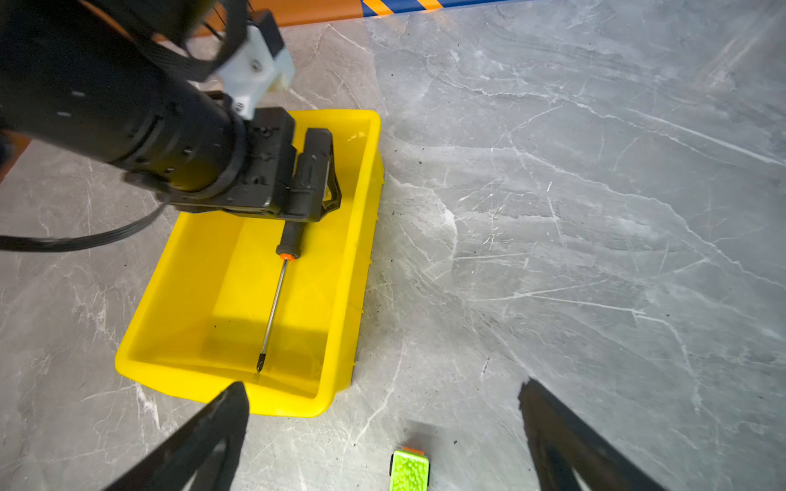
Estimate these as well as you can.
The Euclidean distance from the gripper fingertips to the yellow bin located at (195, 334) is 0.277 meters.
Centering the tool tip on the screwdriver located at (287, 249) calls for a sideways translation of 0.108 meters to the left.
For the fingertips to be even with the screwdriver located at (287, 249), the arm must advance 0.198 meters.
